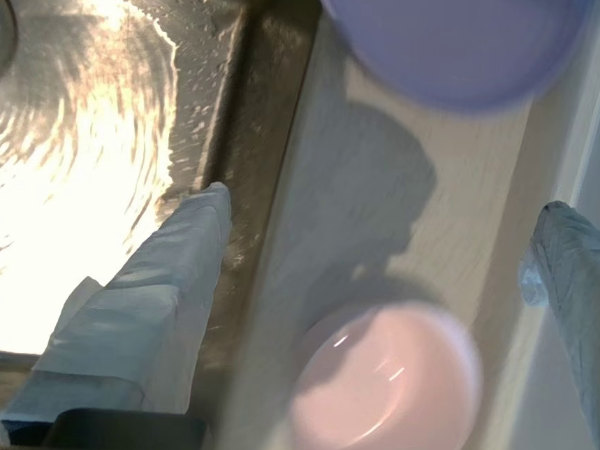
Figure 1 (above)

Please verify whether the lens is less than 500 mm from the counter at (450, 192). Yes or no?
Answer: yes
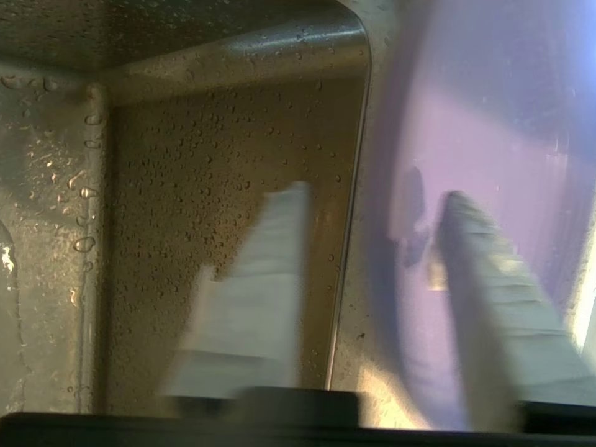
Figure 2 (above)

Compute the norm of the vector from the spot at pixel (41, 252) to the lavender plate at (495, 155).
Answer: about 275 mm
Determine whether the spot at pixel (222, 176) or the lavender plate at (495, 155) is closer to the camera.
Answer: the lavender plate at (495, 155)
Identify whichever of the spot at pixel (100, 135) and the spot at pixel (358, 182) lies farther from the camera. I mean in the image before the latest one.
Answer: the spot at pixel (100, 135)
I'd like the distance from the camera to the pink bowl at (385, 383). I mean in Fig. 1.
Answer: about 308 mm
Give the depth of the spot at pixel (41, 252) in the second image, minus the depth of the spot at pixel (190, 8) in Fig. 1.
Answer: -189 mm
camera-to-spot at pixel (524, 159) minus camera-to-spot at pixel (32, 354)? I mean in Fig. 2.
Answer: about -130 mm
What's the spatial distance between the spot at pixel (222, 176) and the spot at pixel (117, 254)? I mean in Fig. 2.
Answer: about 111 mm
